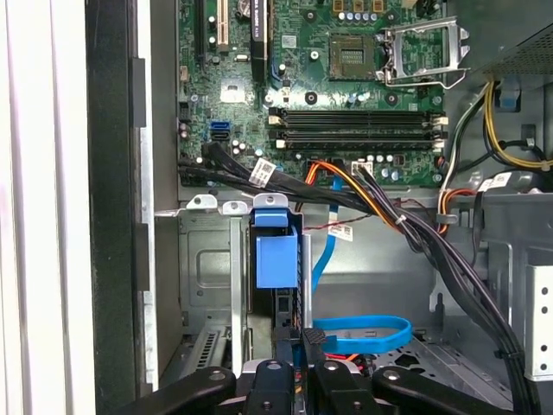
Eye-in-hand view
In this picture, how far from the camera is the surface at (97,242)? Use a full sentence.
The camera's distance to the surface at (97,242) comes out to 154mm.
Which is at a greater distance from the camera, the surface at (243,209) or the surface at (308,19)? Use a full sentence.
Depth comparison of the surface at (243,209) and the surface at (308,19): the farther is the surface at (308,19).
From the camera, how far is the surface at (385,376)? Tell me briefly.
The surface at (385,376) is at a depth of 100mm.
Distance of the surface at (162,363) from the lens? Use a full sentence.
As far as I can tell, the surface at (162,363) is 233mm from the camera.
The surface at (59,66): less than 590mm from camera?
Yes.
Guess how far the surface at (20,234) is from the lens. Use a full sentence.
Looking through the camera, the surface at (20,234) is about 325mm away.
